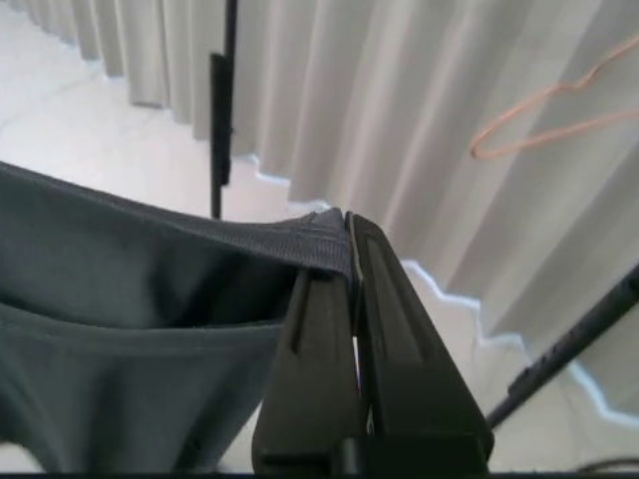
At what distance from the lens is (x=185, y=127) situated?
1851mm

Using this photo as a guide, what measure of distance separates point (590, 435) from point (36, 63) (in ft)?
8.67

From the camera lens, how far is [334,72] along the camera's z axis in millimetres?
1307

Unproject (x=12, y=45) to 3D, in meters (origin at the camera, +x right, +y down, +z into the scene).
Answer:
(-1.533, -0.967, 2.062)

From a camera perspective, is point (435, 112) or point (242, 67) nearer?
point (435, 112)

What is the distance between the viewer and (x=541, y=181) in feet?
3.58

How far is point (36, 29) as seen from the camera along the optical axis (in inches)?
86.07

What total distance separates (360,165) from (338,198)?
19.3 centimetres

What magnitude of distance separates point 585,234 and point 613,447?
611 millimetres

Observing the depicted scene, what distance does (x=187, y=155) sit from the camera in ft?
5.66

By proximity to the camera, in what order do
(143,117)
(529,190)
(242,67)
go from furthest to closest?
(143,117)
(242,67)
(529,190)

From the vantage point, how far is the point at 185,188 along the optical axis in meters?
1.59

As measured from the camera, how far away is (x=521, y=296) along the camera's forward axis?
1.23 m

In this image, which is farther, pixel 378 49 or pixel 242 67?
pixel 242 67

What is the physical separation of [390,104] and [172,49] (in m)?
0.96

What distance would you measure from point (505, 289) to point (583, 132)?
19.46 inches

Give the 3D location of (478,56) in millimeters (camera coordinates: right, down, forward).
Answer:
(377, -438, 1032)

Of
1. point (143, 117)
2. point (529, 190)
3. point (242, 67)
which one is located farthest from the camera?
point (143, 117)

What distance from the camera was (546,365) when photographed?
24.79 inches

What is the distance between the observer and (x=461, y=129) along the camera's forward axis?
3.785ft

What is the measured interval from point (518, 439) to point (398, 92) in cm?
99.7

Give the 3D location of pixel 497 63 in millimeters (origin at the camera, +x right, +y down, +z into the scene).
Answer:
(417, -417, 1020)

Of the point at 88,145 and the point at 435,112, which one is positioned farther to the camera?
the point at 88,145
